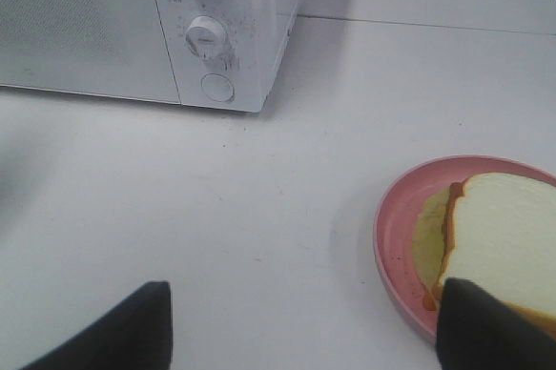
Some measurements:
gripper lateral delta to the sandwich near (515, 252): 0.162 metres right
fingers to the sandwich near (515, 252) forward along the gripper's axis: 0.215 metres
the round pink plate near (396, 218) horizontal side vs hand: right
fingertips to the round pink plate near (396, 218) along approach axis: 0.291 metres
